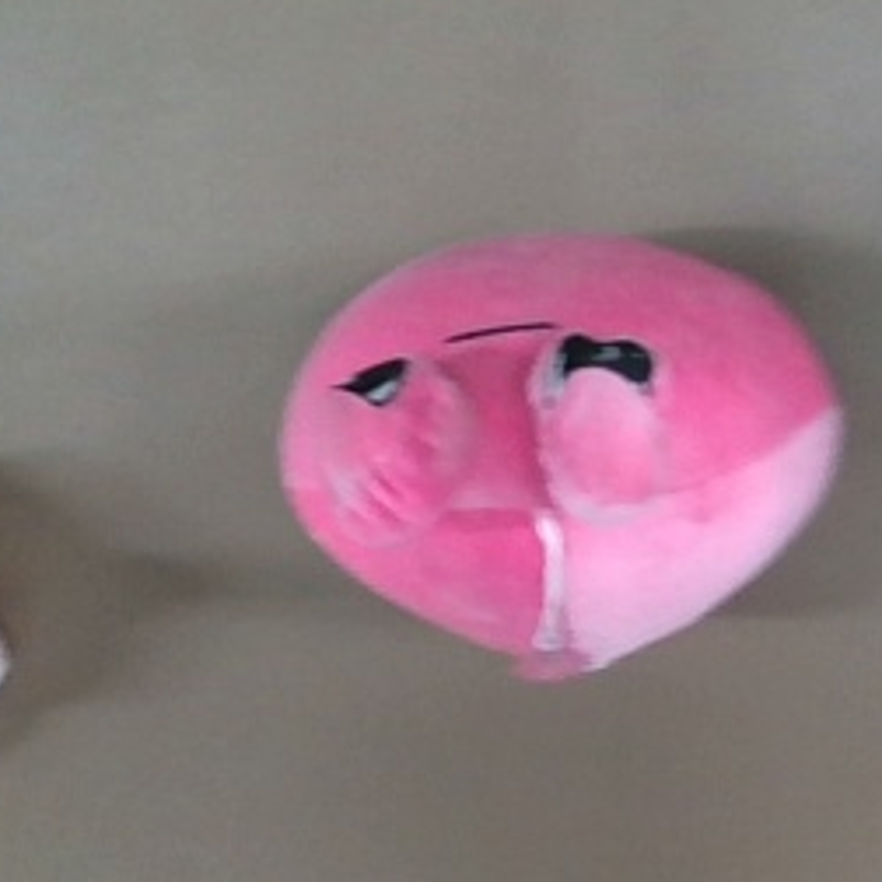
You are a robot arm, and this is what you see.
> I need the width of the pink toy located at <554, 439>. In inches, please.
About 6.3 in.
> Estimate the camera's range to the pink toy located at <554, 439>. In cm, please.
About 36.1 cm.
